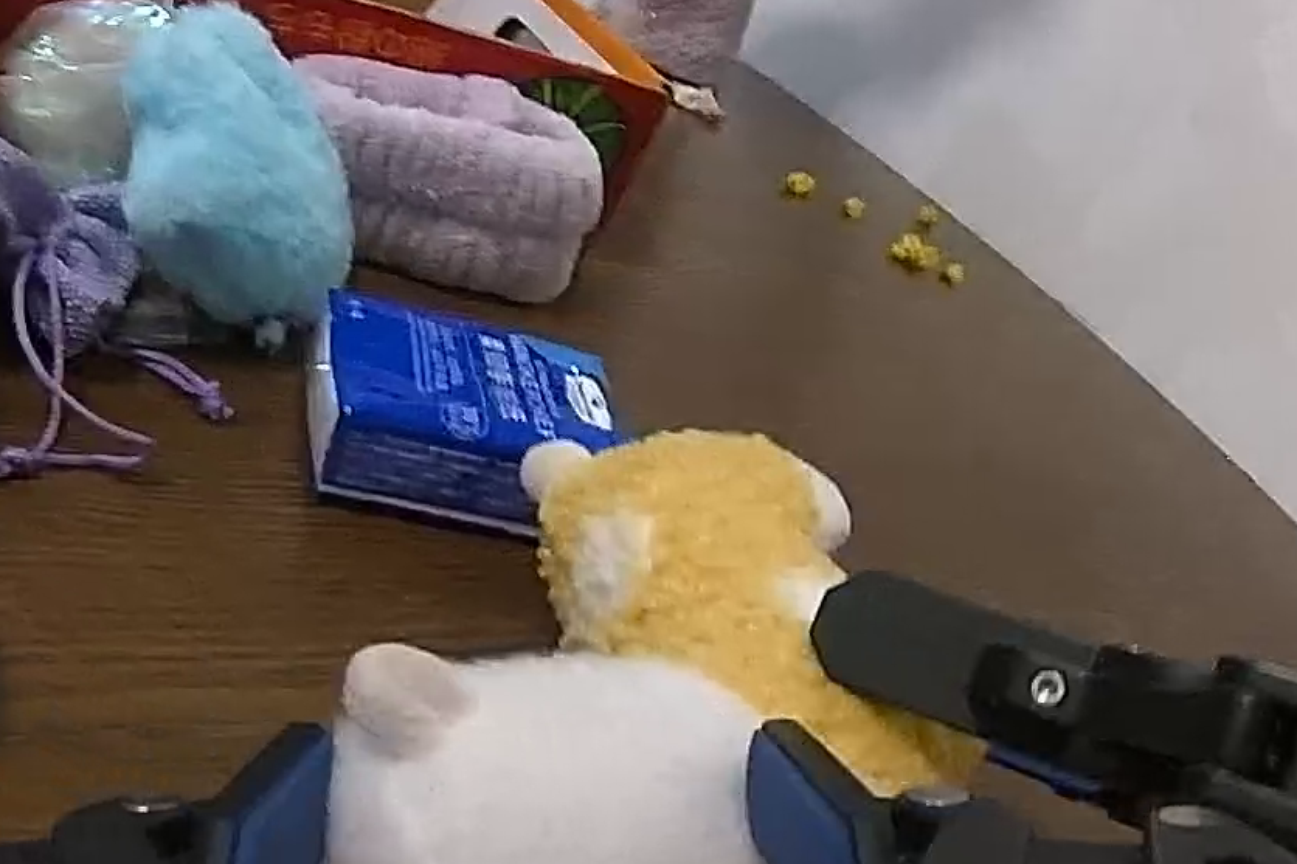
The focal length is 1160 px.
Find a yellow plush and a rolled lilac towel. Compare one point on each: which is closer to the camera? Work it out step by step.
Yellow plush: at (711, 563), depth ≈ 19.5 cm
Rolled lilac towel: at (463, 176), depth ≈ 33.3 cm
Compare the depths: 19.5 < 33.3
Answer: yellow plush
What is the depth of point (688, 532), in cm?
20.2
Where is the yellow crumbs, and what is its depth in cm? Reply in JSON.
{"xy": [913, 245], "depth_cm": 63.2}
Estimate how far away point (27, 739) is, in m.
0.170
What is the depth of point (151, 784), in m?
0.174
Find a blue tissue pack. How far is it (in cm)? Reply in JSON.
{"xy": [455, 416], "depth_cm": 24.8}
